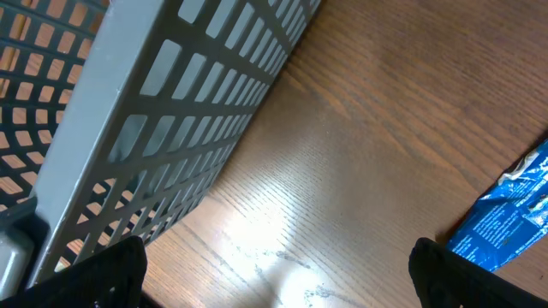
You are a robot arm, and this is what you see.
### In this wrist-cam shot, is the blue snack packet at (505, 225) on the left or the right side of the fingers?
right

